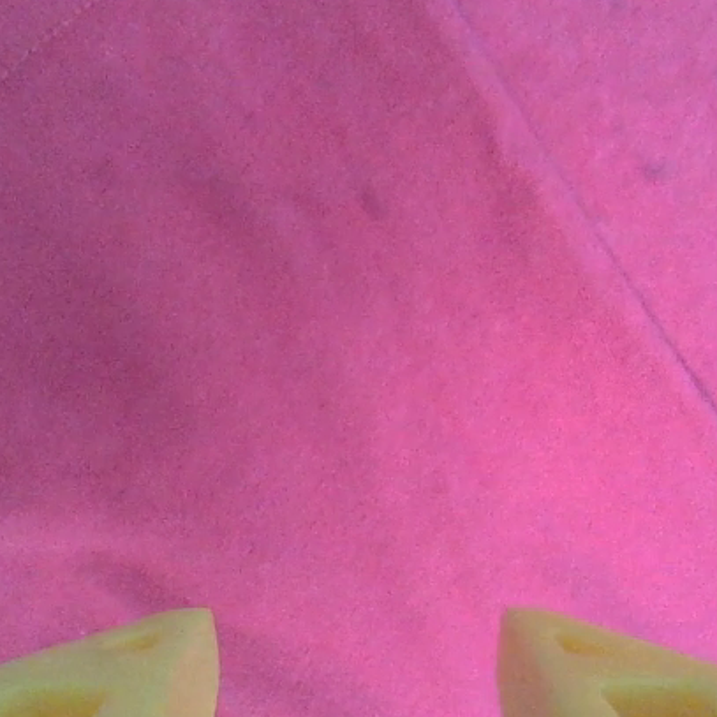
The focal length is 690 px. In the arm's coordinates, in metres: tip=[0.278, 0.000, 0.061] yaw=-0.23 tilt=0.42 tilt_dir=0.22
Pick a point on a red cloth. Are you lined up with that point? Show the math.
Red cloth: at (347, 307)
Going straight down, the gripper lands at: (263, 503)
Offset right in the picture ≈ 0.018 m
Offset up in the picture ≈ 0.038 m
Picture right, in the arm's axes = (cos(yaw), sin(yaw)) = (cos(-0.23), sin(-0.23)) = (0.974, -0.228)
Picture up, in the arm's axes = (-sin(yaw), cos(yaw)) = (0.228, 0.974)
Move = offset right * picture right + offset up * picture up = 0.018 * (0.974, -0.228) + 0.038 * (0.228, 0.974) = (0.026, 0.033) m
Target = tip + move = (0.278, 0.000) + (0.026, 0.033) = (0.304, 0.033) m
Distance to move = sqrt(0.026^2 + 0.033^2) = 0.042 m
Lined up (within 0.02 m)? 0.042 >= 0.02, so no
